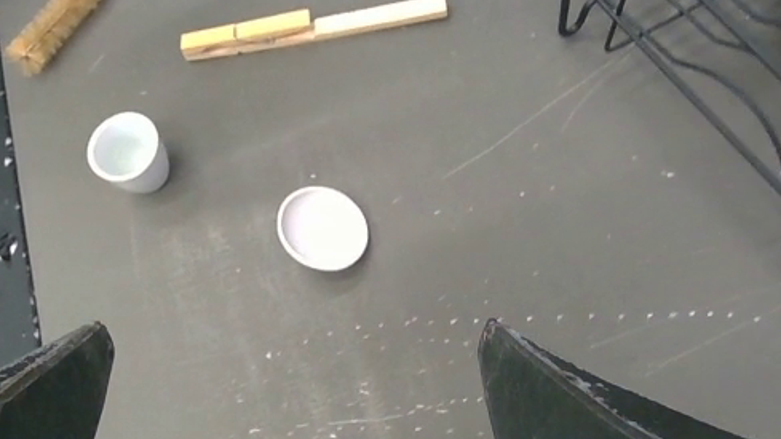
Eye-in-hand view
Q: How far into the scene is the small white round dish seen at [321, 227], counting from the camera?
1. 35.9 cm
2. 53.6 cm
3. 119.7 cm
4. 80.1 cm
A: 1
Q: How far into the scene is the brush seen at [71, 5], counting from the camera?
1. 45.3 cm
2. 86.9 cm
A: 1
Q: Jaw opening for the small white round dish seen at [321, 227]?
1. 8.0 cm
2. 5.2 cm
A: 2
